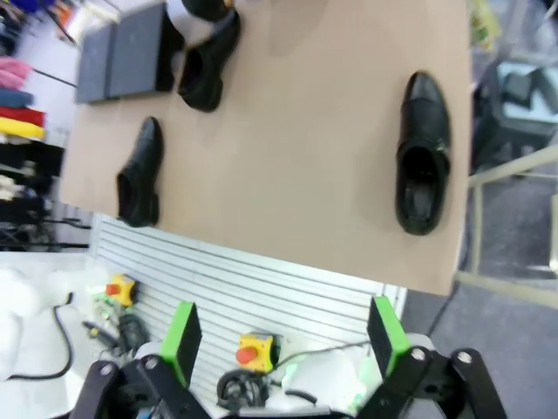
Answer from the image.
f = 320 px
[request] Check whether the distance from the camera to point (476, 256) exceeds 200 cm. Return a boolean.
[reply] False
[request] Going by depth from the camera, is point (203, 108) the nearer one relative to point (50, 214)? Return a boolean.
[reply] True
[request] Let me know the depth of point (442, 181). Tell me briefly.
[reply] Point (442, 181) sits 40.7 cm from the camera.
